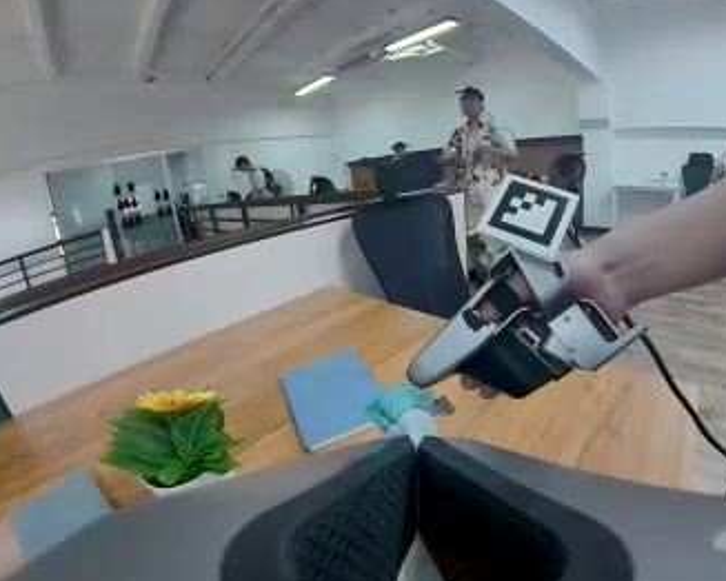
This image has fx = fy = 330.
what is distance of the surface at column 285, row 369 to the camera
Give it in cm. 67.7 centimetres
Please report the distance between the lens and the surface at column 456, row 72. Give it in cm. 438.4 centimetres
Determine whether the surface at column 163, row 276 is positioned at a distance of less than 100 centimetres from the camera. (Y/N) Y
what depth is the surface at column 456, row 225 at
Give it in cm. 142.1 centimetres
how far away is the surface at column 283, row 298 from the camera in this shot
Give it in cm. 100.9 centimetres
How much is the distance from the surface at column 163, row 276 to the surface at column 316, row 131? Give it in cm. 568.9 centimetres
